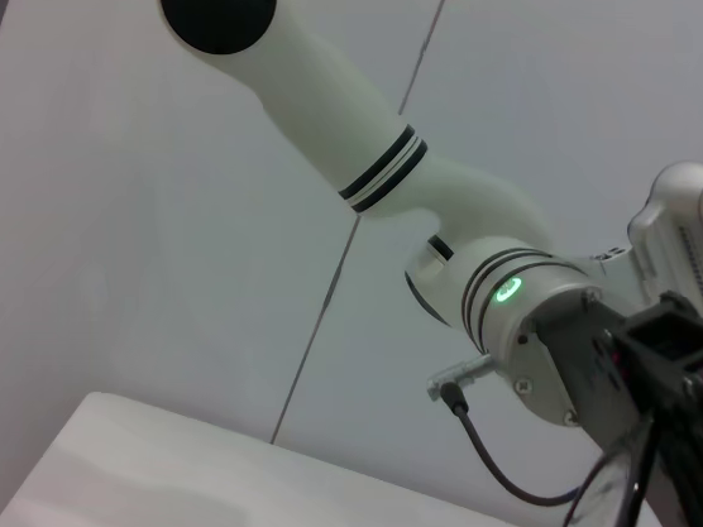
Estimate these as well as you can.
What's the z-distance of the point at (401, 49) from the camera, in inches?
27.3 inches.

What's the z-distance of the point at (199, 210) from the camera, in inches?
27.5 inches.

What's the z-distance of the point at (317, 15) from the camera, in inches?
26.8 inches.

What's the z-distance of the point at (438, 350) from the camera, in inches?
29.5 inches.

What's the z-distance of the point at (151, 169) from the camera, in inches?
27.0 inches.

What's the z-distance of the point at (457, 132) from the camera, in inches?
28.1 inches.

